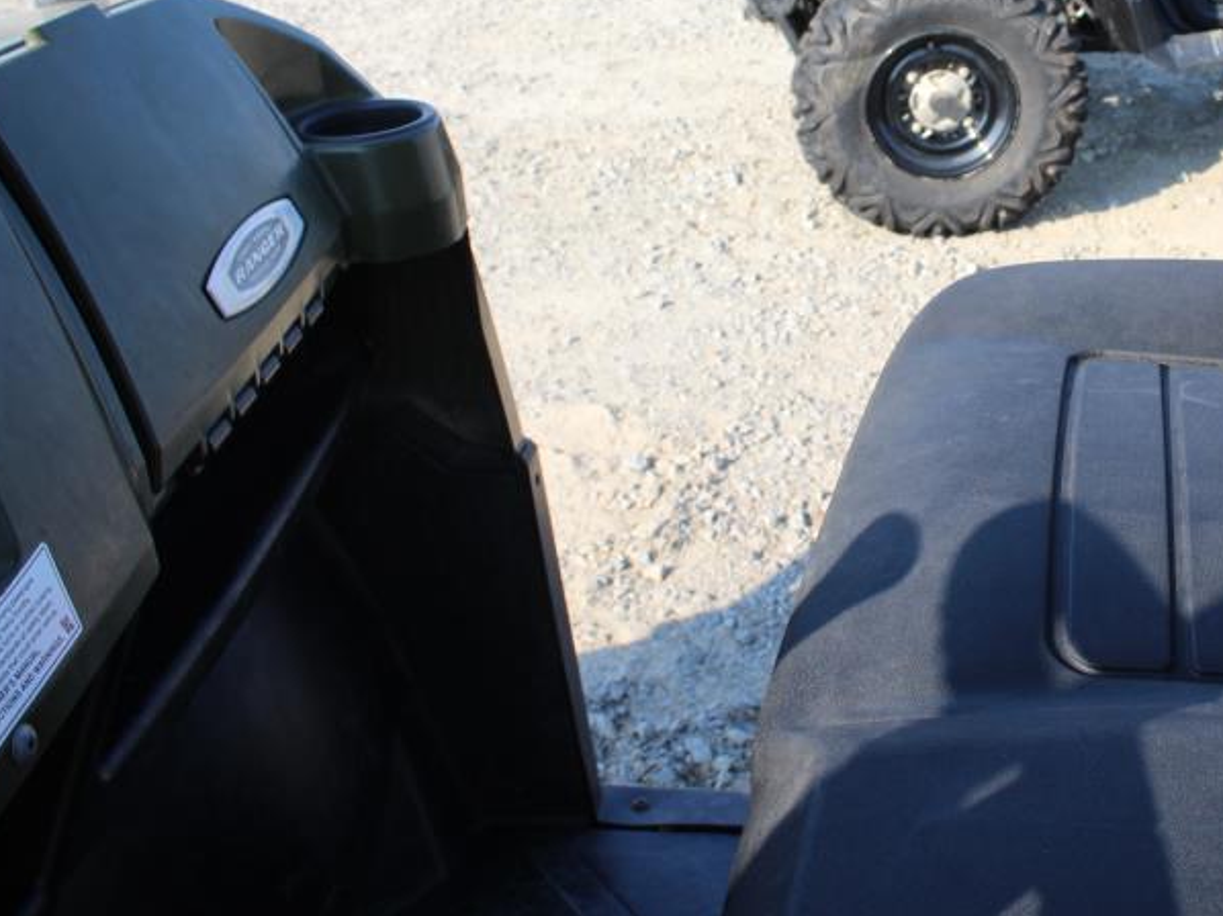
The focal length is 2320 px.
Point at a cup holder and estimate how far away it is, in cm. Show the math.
Pixel: (387, 174)
Opposite edges: (332, 103), (440, 248)
Size in pixels = √((440 − 332)² + (248 − 103)²) = 181 px
Actual size ≈ 9.2 cm
Depth = focal length × actual size / size in pixels = 2320 × 9.2 / 181 = 117.9 cm
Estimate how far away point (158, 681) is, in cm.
106.4
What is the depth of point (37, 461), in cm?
97.1
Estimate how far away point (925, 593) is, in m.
1.212
